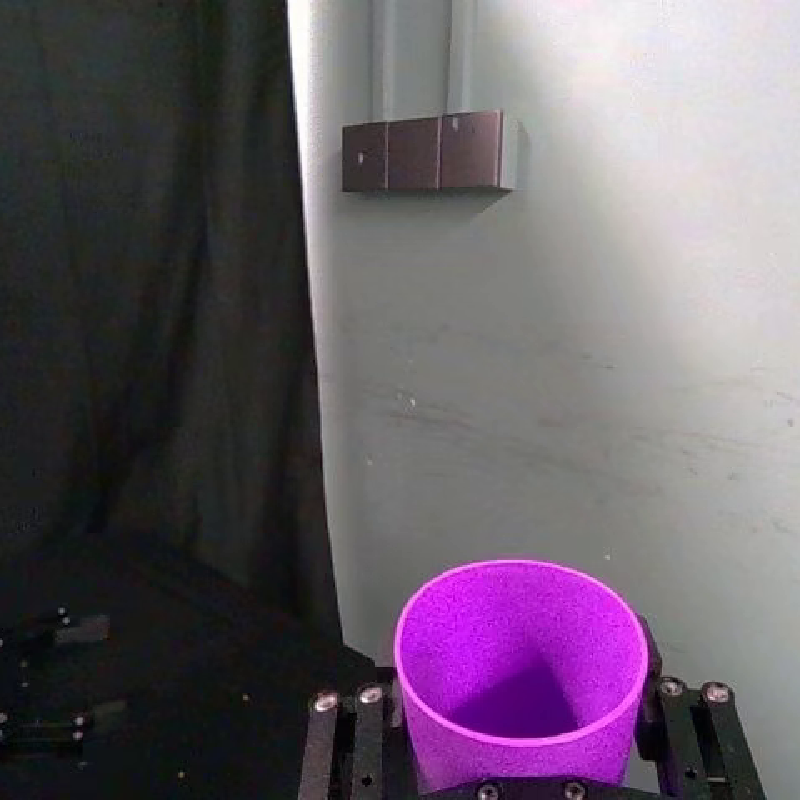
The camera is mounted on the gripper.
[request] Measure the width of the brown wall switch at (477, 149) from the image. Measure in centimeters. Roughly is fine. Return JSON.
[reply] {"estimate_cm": 9}
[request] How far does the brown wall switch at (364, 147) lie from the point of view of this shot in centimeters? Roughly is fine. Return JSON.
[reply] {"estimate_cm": 87}
